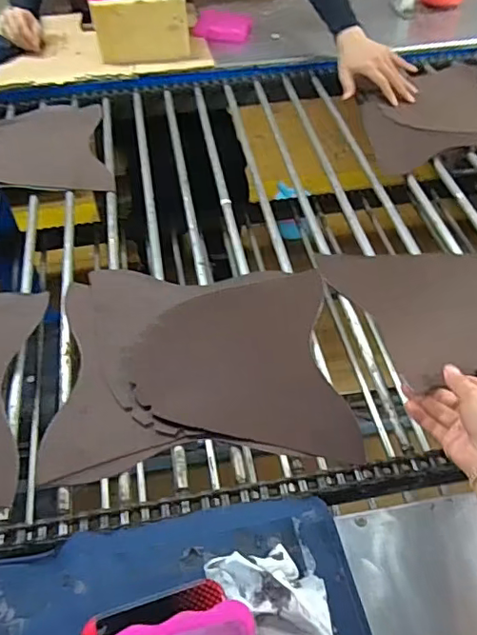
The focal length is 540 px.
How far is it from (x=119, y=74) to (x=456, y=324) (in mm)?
766

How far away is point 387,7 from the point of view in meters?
1.22

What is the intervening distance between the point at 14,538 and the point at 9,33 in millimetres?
963

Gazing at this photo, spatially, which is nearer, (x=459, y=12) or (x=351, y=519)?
(x=351, y=519)

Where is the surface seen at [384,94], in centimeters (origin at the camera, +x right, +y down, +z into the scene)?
(25.3, -38.6, 95.9)

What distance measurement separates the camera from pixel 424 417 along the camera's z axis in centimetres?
52.4

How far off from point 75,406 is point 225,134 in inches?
22.61

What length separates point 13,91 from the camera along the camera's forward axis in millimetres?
998

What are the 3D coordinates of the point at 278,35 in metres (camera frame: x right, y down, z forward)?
(0.082, -0.577, 1.137)

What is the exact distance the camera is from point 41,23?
113.7 cm

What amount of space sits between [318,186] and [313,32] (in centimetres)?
48.0

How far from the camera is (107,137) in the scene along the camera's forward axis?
0.92m

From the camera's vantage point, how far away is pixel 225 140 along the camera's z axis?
93.0 cm

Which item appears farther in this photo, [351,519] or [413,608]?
[351,519]

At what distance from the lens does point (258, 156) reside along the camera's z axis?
0.90 meters

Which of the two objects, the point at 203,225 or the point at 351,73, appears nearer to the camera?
the point at 203,225

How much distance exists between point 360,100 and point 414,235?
1.133 feet

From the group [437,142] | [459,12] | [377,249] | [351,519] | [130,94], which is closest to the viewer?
[351,519]

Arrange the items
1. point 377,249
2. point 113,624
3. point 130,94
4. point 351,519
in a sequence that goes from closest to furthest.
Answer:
point 113,624 < point 351,519 < point 377,249 < point 130,94

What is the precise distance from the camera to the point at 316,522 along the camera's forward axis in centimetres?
47.3

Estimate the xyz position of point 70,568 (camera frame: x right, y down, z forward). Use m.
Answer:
(-0.139, 0.209, 0.439)

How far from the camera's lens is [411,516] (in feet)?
1.58

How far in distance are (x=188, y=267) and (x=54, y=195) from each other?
0.27 metres
